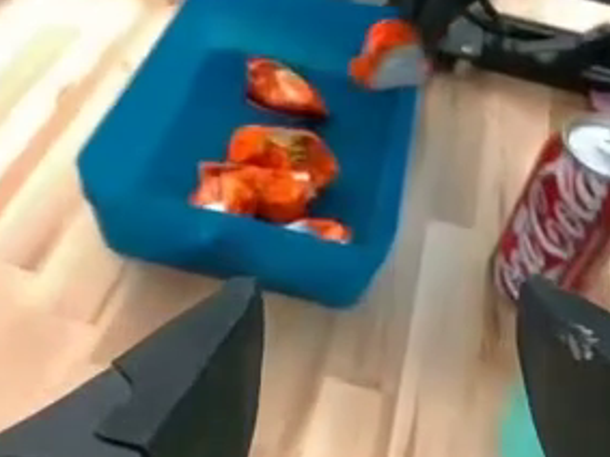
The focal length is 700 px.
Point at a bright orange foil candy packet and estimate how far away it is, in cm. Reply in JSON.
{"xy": [283, 93], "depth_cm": 53.6}
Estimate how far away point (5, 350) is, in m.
0.378
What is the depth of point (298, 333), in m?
0.415
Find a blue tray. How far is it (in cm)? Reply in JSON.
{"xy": [251, 16], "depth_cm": 57.8}
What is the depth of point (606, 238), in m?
0.387
